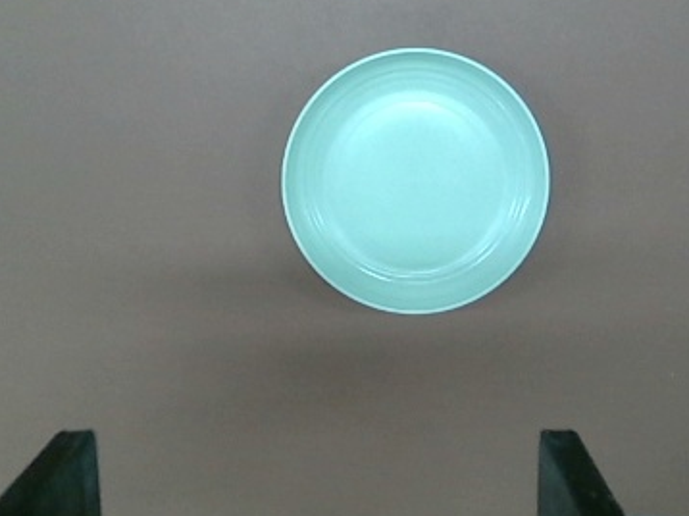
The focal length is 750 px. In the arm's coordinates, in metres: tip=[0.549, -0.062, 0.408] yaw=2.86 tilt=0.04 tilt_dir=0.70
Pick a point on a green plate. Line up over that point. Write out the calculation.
Green plate: at (414, 180)
Spot straight below the gripper: (366, 181)
Error right in the picture ≈ 0.036 m
Error up in the picture ≈ 0.001 m
Picture right, in the arm's axes = (cos(yaw), sin(yaw)) = (cos(2.86), sin(2.86)) = (-0.961, 0.278)
Picture up, in the arm's axes = (-sin(yaw), cos(yaw)) = (-0.278, -0.961)
Move = error right × picture right + error up × picture up = 0.036 × (-0.961, 0.278) + 0.001 × (-0.278, -0.961) = (-0.035, 0.009) m
Goal = tip + move = (0.549, -0.062) + (-0.035, 0.009) = (0.514, -0.053) m
Length of the move = √((-0.035)² + 0.009²) = 0.036 m
Lined up before moving (within 0.02 m)? 0.036 ≥ 0.02, so no
